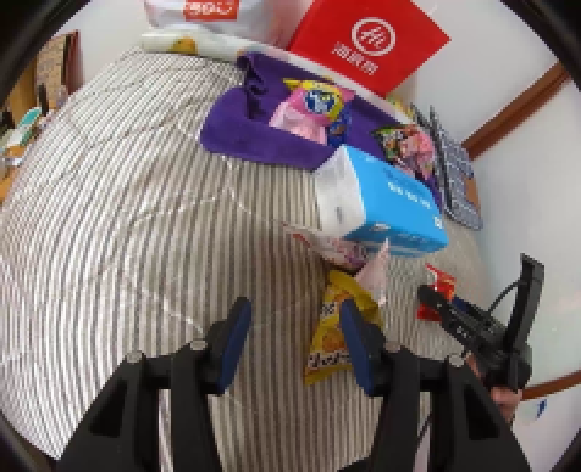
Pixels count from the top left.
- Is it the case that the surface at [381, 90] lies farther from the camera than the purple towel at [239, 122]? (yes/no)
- yes
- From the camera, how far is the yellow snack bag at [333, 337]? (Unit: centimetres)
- 14.2 centimeters
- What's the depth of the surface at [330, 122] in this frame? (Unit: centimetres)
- 24.9 centimeters
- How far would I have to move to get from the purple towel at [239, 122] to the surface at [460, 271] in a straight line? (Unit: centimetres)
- 44.6 centimeters
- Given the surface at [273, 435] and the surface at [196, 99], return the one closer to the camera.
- the surface at [273, 435]
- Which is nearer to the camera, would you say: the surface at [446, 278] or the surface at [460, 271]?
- the surface at [446, 278]
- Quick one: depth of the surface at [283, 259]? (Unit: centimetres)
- 18.0 centimeters
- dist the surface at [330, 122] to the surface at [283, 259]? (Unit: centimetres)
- 18.9 centimeters
